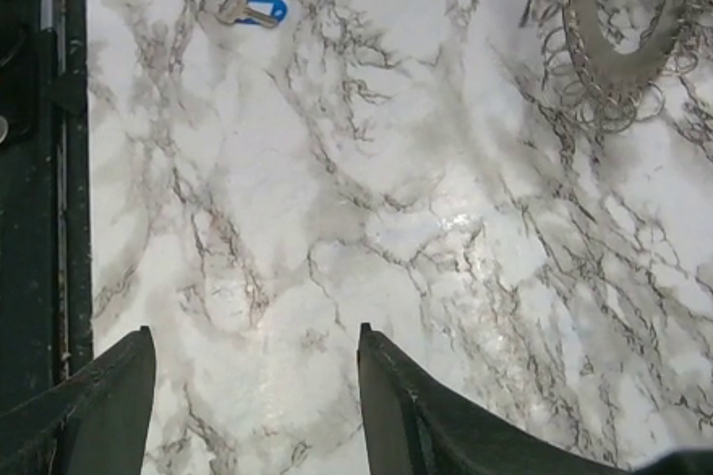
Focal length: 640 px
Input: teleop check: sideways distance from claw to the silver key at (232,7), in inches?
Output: 1.1 inches left
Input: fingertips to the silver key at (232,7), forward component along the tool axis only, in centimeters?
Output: around 37.0 centimeters
